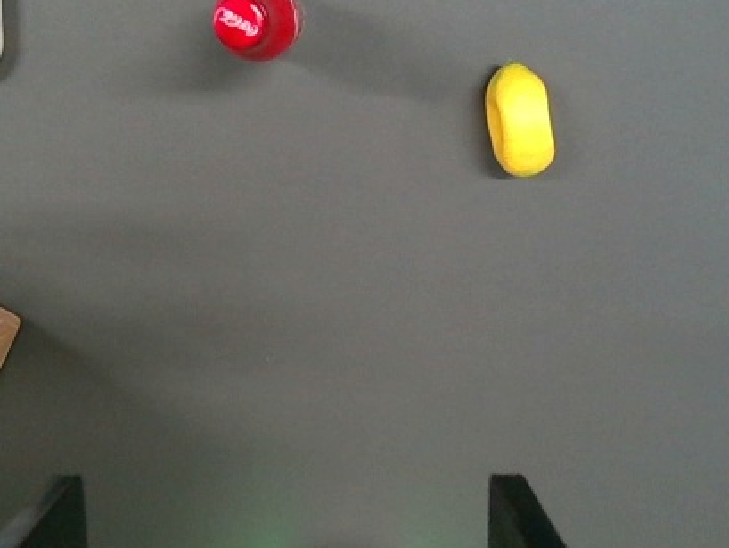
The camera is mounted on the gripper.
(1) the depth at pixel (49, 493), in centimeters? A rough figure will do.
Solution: 13
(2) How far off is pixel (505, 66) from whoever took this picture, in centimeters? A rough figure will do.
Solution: 51
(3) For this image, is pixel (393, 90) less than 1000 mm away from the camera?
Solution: Yes
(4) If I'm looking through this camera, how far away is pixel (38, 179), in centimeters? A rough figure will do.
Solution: 54
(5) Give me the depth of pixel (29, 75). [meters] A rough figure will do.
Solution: 0.51
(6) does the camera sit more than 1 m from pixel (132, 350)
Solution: No
